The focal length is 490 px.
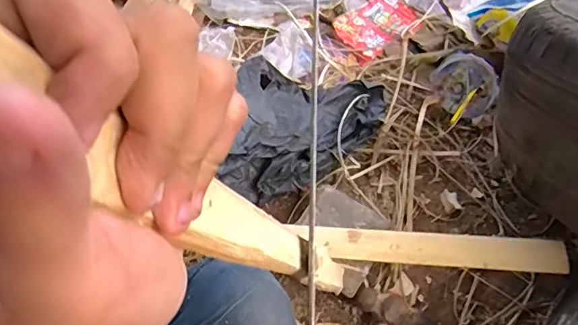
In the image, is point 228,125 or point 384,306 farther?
point 384,306

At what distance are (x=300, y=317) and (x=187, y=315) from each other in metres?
0.201

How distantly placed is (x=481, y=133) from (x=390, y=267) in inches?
10.42

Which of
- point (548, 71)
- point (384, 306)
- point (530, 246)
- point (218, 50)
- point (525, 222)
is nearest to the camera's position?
point (548, 71)

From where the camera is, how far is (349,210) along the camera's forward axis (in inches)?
22.53

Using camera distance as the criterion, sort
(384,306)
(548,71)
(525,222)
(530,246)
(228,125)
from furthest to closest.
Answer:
(525,222) → (384,306) → (530,246) → (548,71) → (228,125)

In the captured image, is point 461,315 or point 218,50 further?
point 218,50

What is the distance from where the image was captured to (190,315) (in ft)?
1.383

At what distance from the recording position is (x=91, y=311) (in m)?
0.099

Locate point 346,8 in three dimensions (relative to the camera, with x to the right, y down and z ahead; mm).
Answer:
(103, -276, 874)

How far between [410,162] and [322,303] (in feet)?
0.746

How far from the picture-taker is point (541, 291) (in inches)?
23.44

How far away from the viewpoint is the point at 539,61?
460mm

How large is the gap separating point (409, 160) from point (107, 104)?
0.614m

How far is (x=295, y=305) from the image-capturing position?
23.46 inches

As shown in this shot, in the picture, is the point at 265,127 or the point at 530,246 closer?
the point at 530,246

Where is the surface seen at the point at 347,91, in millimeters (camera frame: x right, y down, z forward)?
(85, -102, 702)

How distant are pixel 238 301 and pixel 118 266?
0.322m

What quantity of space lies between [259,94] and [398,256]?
305 millimetres

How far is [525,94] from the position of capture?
0.479m

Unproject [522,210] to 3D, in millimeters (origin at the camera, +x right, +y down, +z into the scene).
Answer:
(312, 64, 651)

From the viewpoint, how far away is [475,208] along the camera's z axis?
2.148 ft

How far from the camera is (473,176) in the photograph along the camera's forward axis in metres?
0.684
